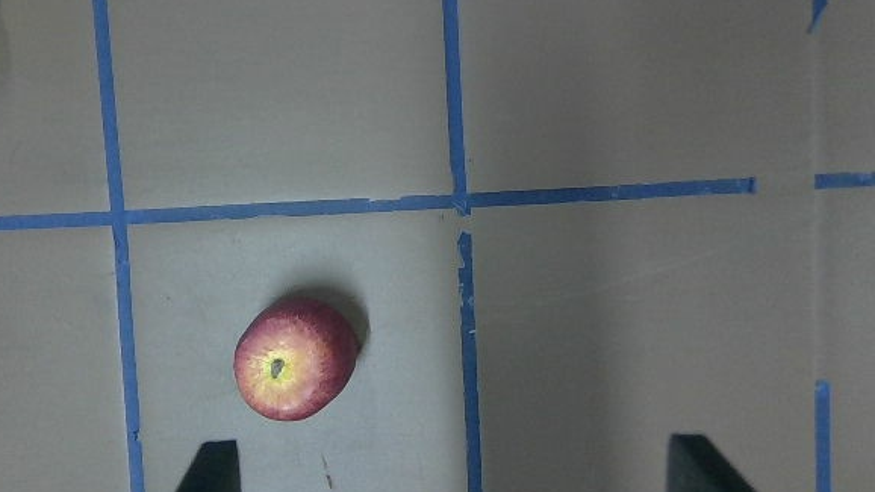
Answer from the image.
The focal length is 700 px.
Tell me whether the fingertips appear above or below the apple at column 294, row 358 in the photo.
Below
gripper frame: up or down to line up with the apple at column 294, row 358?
Down
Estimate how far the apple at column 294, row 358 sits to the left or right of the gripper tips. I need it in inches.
3.0 inches left
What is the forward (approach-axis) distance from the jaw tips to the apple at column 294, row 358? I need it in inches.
Roughly 10.6 inches
